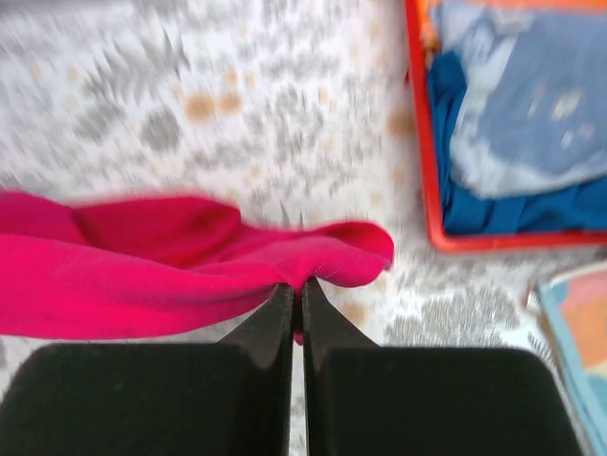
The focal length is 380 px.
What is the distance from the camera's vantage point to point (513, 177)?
0.40 metres

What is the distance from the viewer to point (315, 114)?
18.98 inches

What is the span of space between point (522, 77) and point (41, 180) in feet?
1.95

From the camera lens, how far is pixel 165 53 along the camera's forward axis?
1.689ft

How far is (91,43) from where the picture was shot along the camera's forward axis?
527 millimetres

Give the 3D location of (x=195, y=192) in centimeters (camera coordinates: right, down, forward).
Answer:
(-13.6, -4.5, 47.5)

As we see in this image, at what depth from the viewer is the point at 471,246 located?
0.36m

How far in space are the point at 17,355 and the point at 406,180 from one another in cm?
52.2

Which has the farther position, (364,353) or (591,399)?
(591,399)

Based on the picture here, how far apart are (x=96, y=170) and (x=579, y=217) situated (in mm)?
551

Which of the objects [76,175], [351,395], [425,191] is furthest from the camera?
[76,175]

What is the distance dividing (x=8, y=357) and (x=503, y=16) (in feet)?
2.22

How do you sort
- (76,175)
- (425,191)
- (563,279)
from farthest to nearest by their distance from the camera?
1. (76,175)
2. (563,279)
3. (425,191)

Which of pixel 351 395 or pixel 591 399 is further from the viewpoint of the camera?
pixel 591 399

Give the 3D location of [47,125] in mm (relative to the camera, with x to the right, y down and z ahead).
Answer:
(-350, -140, 509)

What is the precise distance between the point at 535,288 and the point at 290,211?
29.0 cm

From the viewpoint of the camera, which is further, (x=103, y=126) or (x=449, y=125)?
(x=103, y=126)

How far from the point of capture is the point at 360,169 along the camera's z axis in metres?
0.47

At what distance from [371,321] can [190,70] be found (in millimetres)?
401

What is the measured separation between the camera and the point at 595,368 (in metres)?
0.39

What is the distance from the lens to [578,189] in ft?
1.26

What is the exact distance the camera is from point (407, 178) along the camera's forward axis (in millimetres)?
458

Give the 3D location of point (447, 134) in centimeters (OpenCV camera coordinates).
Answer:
(14.7, -9.5, 38.4)
